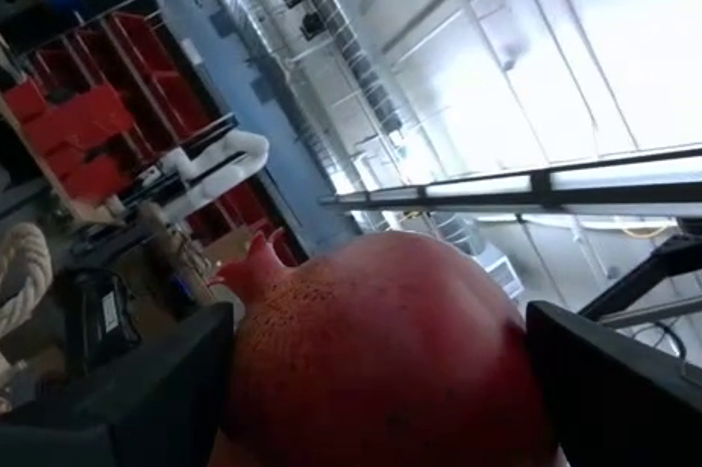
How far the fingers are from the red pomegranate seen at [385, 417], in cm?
3.1
